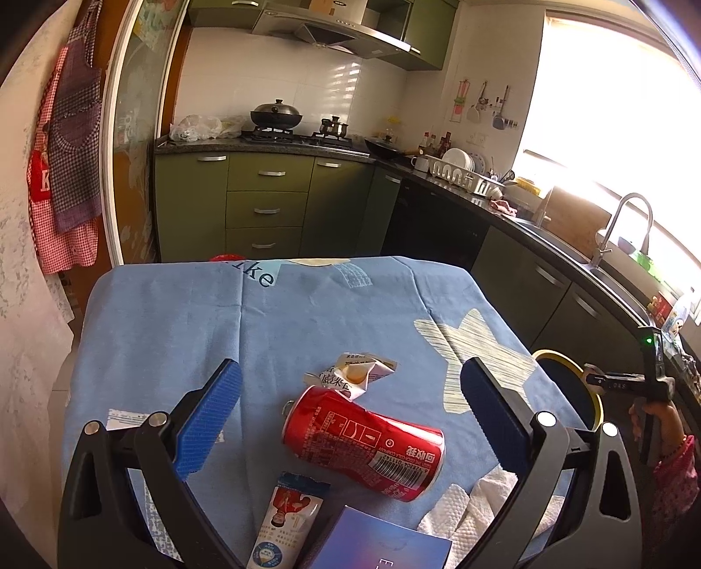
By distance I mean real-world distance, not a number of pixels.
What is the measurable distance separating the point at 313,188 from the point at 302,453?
4.866ft

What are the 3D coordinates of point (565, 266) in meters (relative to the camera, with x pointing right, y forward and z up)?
(0.712, 0.664, 0.071)

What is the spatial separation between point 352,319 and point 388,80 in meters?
2.173

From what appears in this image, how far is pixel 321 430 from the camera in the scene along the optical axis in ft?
0.505

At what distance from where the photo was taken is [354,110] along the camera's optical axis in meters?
1.723

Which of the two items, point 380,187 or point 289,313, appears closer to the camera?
point 289,313

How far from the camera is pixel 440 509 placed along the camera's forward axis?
15.9cm

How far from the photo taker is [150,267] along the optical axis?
302 millimetres

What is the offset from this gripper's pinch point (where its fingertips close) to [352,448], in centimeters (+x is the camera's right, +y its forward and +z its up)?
(0.4, 1.9, -6.7)

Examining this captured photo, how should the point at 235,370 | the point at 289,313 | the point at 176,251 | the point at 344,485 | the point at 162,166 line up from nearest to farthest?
the point at 235,370 → the point at 344,485 → the point at 289,313 → the point at 162,166 → the point at 176,251

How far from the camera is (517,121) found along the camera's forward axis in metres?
1.127

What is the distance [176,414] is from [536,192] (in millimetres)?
1621

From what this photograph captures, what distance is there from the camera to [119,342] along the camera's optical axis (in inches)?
8.33

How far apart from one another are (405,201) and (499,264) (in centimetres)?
62.8

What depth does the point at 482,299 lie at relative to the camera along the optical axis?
45.0 cm

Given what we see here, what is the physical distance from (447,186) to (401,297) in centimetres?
102.2

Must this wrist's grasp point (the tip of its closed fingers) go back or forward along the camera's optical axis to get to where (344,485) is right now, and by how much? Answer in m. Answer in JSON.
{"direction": "forward", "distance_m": 0.043}

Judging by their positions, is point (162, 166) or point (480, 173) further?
point (480, 173)

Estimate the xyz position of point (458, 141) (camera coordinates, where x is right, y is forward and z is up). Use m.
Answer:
(0.754, 1.513, 0.998)

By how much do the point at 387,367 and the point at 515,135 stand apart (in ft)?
5.376

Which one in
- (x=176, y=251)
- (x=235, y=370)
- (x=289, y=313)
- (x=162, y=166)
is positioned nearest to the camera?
(x=235, y=370)

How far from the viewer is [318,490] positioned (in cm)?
15.9

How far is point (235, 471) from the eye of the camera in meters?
0.161

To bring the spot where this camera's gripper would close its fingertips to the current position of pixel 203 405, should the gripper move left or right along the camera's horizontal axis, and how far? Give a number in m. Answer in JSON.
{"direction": "left", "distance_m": 0.049}

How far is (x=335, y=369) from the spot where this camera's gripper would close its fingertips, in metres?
0.111

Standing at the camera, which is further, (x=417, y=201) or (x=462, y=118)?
(x=462, y=118)

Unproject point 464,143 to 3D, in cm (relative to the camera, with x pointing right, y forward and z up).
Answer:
(77.9, 148.8, 96.6)
